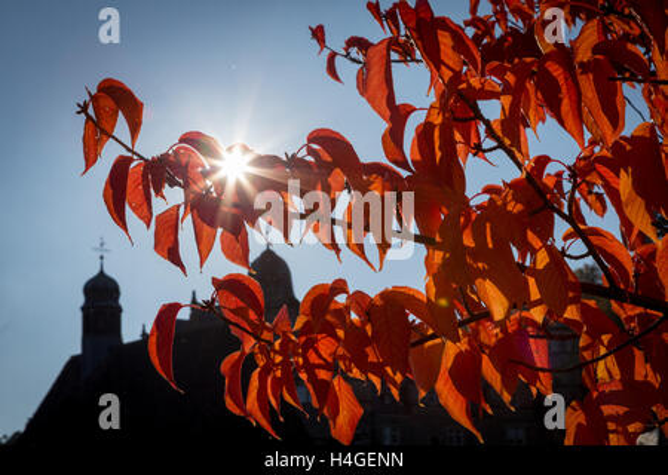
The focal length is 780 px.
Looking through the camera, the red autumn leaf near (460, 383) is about 712 mm away.
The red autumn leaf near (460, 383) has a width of 41 mm.
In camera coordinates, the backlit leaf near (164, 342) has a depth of 701 mm.
